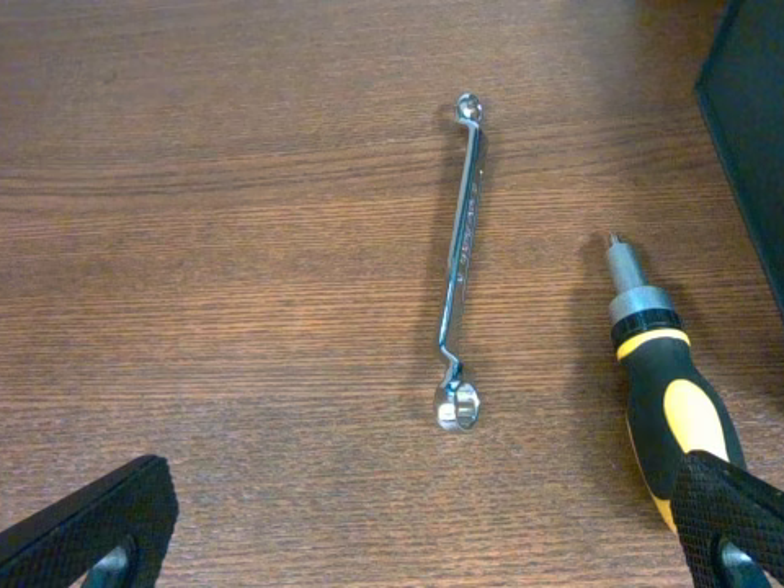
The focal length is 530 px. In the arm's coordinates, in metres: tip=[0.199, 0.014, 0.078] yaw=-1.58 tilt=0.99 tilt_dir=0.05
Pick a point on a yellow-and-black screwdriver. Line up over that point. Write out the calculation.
Yellow-and-black screwdriver: pixel (678, 418)
Going straight down, the gripper lands at: (447, 539)
Offset right in the picture ~ 0.072 m
Offset up in the picture ~ 0.030 m
Picture right, in the arm's axes = (cos(yaw), sin(yaw)) = (cos(-1.58), sin(-1.58)) = (-0.009, -1.000)
Picture up, in the arm's axes = (-sin(yaw), cos(yaw)) = (1.000, -0.009)
Move = offset right * picture right + offset up * picture up = 0.072 * (-0.009, -1.000) + 0.030 * (1.000, -0.009) = (0.029, -0.072) m
Goal = tip + move = (0.199, 0.014) + (0.029, -0.072) = (0.228, -0.058) m
Distance to move = sqrt(0.029**2 + (-0.072)**2) = 0.078 m
Already lined up (within 0.02 m)? 0.078 >= 0.02, so no
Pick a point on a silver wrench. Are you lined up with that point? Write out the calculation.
Silver wrench: pixel (456, 400)
Going straight down, the gripper lands at: (447, 539)
Offset right in the picture ~ 0.004 m
Offset up in the picture ~ 0.046 m
Picture right, in the arm's axes = (cos(yaw), sin(yaw)) = (cos(-1.58), sin(-1.58)) = (-0.009, -1.000)
Picture up, in the arm's axes = (-sin(yaw), cos(yaw)) = (1.000, -0.009)
Move = offset right * picture right + offset up * picture up = 0.004 * (-0.009, -1.000) + 0.046 * (1.000, -0.009) = (0.046, -0.004) m
Goal = tip + move = (0.199, 0.014) + (0.046, -0.004) = (0.245, 0.010) m
Distance to move = sqrt(0.046**2 + (-0.004)**2) = 0.046 m
Lined up (within 0.02 m)? 0.046 >= 0.02, so no
